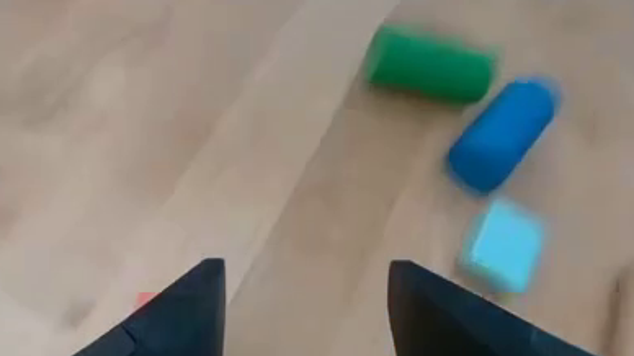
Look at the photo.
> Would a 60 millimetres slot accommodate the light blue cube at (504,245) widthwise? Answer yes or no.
Yes.
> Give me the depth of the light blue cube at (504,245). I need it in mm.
Roughly 242 millimetres.
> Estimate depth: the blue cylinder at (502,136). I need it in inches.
Roughly 10.0 inches.
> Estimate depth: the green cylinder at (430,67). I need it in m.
Roughly 0.265 metres.
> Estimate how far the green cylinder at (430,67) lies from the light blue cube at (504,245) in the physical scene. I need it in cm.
Roughly 9.4 centimetres.
